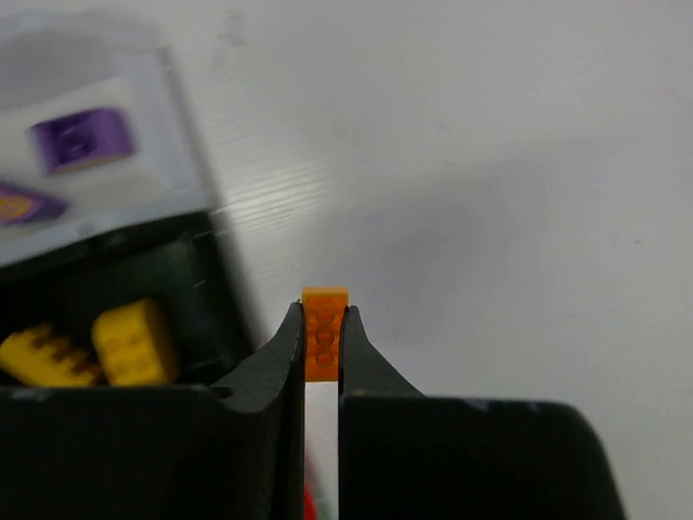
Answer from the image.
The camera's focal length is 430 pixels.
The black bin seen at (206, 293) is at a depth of 28.1 centimeters.
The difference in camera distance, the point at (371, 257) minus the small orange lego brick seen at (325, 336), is 21.4 centimeters.
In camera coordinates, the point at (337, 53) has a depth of 30.8 centimeters.
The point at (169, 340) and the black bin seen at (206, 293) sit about 5.4 centimeters from each other.
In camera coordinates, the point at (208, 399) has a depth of 3.5 centimeters.
